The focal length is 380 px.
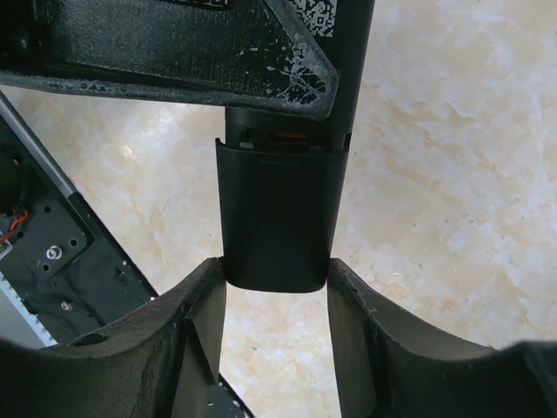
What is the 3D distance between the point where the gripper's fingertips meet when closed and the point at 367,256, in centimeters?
19.1

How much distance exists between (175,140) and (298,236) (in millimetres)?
241

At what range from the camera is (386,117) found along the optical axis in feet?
1.005

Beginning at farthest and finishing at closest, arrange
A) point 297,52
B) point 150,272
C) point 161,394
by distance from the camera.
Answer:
point 150,272, point 297,52, point 161,394

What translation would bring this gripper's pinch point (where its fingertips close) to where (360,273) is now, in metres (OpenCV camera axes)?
(0.073, 0.035, 0.177)

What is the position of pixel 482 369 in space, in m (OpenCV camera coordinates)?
(0.021, 0.017, 0.039)

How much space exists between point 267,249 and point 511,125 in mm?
259

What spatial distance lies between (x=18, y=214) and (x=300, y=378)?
0.305 m

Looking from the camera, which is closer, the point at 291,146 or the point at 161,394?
the point at 161,394

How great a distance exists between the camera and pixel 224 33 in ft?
0.290

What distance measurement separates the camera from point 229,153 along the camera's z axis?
116 mm

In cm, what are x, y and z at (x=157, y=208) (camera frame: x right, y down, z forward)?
(-11.1, 0.0, 34.8)

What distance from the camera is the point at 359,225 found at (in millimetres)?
320

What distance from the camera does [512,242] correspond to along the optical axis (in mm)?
302

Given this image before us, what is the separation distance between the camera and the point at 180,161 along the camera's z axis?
0.339 m

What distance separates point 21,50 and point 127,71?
0.022 meters

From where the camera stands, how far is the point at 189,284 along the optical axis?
10.9cm

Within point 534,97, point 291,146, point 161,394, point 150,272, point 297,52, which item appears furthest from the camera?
point 150,272

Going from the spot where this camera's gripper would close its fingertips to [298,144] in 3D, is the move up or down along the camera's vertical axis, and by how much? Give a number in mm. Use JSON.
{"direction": "up", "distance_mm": 41}

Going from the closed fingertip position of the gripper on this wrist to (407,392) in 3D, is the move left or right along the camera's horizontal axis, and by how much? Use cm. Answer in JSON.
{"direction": "right", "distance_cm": 2.0}

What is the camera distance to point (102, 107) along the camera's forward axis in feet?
1.132

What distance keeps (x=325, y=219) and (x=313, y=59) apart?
53 mm

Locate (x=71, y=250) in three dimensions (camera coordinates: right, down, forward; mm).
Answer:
(-195, 39, 356)

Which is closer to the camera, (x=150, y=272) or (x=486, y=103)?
(x=486, y=103)

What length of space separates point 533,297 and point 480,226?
0.241ft

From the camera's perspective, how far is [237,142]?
0.115 m

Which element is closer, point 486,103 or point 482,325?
point 486,103
